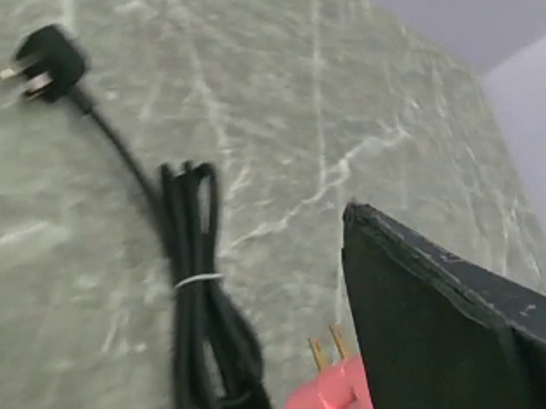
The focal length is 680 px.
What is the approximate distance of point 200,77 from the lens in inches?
19.24

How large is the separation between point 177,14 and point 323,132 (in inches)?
6.30

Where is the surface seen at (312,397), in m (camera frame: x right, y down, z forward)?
(0.015, 0.079, 0.293)

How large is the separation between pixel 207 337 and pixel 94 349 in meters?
0.068

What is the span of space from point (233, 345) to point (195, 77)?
0.670 ft

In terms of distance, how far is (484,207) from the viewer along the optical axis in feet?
2.469

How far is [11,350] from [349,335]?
24.9 cm

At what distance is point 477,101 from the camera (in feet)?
2.959

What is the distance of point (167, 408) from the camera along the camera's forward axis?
34.6 cm

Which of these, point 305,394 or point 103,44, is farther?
point 103,44

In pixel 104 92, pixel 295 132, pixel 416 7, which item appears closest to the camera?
pixel 104 92

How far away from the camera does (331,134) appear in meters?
0.592

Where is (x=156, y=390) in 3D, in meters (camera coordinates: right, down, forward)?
(-0.059, 0.093, 0.346)

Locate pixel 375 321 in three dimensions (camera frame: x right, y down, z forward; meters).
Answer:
(0.018, 0.021, 0.133)

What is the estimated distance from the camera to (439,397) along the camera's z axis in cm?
10.3

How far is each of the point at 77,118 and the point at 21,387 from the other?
158mm

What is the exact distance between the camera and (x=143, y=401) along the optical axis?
0.336 metres

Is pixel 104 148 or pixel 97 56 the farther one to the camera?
pixel 97 56

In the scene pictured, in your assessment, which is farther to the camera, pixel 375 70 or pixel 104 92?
pixel 375 70

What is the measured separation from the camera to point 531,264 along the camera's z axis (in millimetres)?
771

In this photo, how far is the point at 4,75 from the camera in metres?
0.354

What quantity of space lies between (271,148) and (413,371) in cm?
40.8

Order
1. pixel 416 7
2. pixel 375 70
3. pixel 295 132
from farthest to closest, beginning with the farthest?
1. pixel 416 7
2. pixel 375 70
3. pixel 295 132
